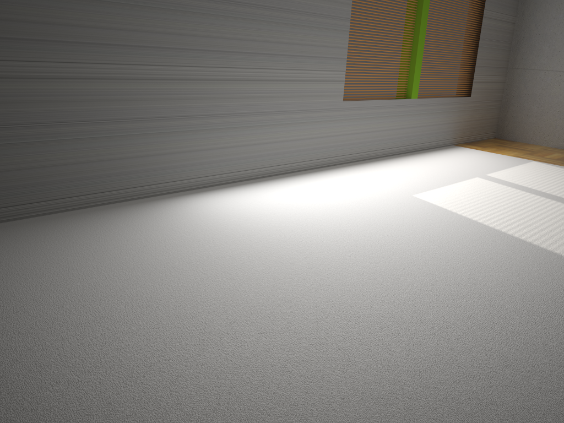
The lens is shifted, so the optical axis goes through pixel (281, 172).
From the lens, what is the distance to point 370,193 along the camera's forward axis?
4.12 m

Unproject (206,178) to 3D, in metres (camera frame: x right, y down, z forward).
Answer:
(-0.61, 0.05, 3.94)

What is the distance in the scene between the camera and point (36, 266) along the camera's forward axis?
242 centimetres

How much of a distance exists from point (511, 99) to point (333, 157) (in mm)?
3985

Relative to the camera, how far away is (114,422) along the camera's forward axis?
146cm

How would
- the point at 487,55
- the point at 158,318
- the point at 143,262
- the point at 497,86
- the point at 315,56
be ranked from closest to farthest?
the point at 158,318 < the point at 143,262 < the point at 315,56 < the point at 487,55 < the point at 497,86

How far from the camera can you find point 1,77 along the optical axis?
2781mm

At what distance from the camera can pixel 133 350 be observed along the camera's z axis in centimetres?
181

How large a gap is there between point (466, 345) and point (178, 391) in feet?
3.78

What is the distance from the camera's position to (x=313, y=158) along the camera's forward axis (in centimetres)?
480

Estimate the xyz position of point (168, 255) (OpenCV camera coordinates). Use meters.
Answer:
(-0.61, 0.45, 2.64)

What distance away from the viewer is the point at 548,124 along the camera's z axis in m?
7.13

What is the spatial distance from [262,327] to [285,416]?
0.50 metres

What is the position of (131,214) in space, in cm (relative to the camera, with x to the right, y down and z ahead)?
(-100, 28, 324)

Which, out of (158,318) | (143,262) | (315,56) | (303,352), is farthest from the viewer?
(315,56)

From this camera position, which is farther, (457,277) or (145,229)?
(145,229)

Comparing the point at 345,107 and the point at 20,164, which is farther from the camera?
the point at 345,107

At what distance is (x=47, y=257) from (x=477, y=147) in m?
5.81

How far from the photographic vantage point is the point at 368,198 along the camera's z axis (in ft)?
13.0

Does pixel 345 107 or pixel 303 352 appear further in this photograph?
pixel 345 107

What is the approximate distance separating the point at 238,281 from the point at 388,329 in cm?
76

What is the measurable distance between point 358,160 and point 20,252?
3.57m

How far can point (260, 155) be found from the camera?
4294mm
